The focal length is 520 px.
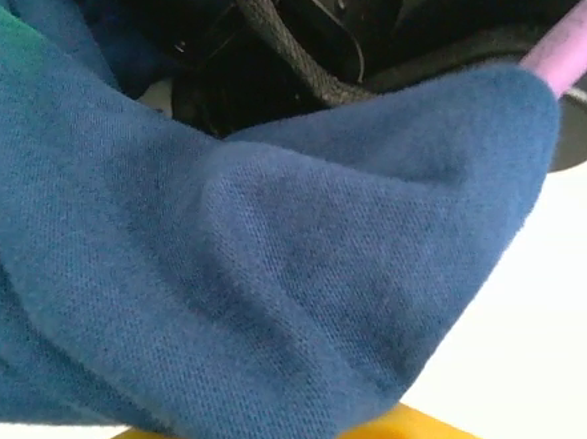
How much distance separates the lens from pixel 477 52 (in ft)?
0.322

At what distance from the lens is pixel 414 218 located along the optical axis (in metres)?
0.057

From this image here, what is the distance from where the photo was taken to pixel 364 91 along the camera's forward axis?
0.124 meters

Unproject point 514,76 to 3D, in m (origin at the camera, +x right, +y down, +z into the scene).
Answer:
(0.028, -0.018, 0.066)

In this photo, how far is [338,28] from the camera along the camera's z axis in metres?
0.120

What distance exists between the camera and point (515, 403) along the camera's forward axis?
31.8cm

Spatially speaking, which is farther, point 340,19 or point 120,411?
point 340,19

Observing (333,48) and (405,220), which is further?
(333,48)

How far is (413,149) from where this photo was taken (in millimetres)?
66

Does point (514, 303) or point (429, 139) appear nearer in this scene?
point (429, 139)

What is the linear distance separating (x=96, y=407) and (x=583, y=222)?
37.6 cm

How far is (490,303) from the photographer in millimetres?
335

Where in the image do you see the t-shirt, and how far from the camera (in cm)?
(198, 265), 6.0 cm

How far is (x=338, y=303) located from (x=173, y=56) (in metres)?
0.105

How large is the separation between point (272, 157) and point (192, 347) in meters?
0.024

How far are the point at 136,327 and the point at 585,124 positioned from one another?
3.37 inches

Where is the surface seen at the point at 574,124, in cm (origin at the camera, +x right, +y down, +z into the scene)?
(5.2, -1.8, 9.6)

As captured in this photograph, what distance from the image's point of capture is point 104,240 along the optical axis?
6.4cm
